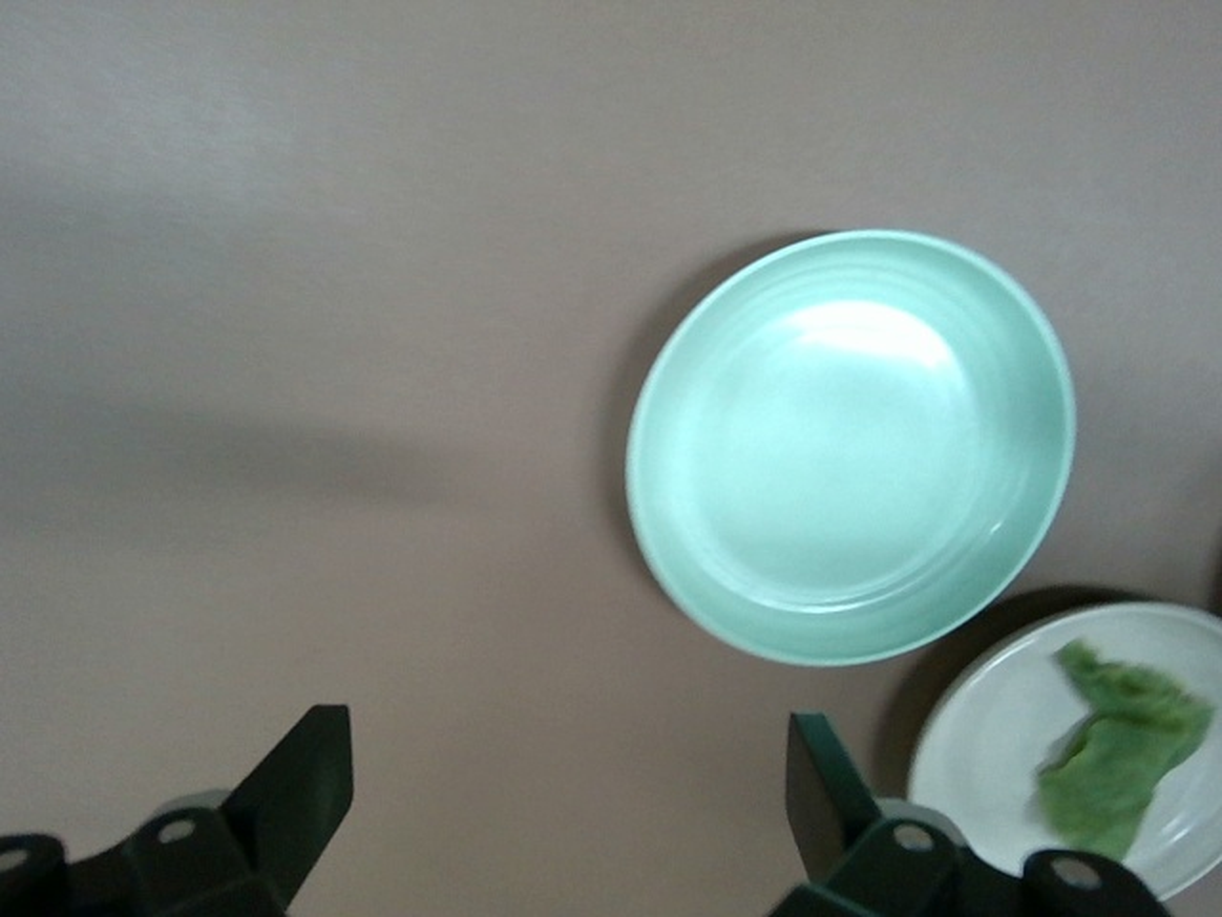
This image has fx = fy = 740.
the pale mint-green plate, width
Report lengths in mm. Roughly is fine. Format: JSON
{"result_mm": 194}
